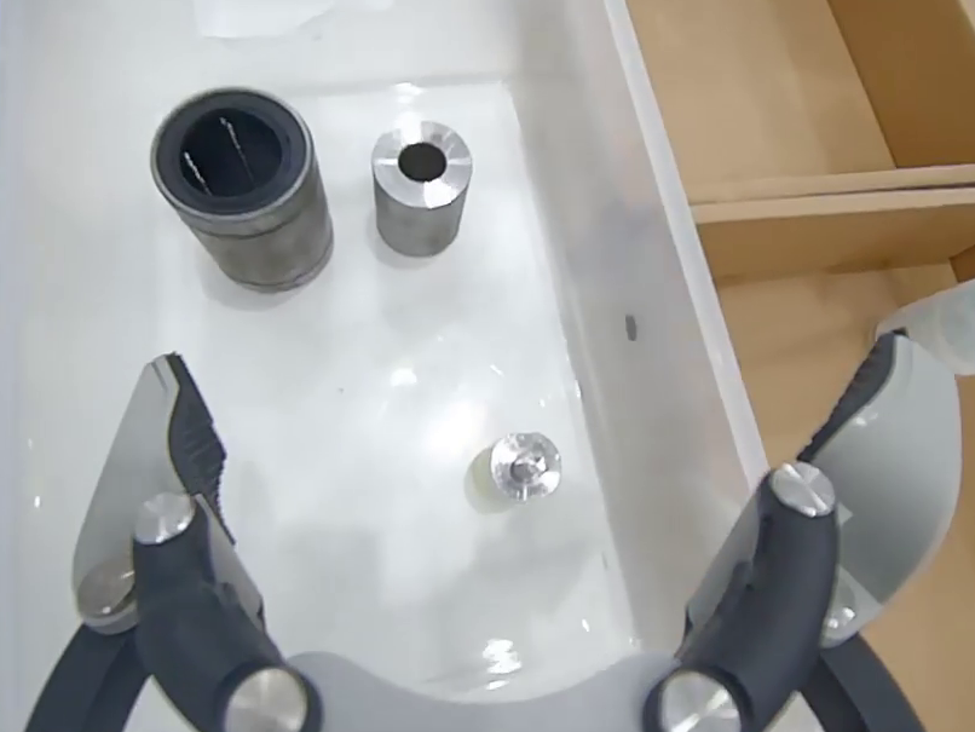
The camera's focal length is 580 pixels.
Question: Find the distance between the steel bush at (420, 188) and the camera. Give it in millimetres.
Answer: Somewhere near 219 mm.

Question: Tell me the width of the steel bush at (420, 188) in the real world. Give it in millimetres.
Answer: Looks like 36 mm.

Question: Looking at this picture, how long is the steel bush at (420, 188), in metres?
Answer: My estimate is 0.060 m.

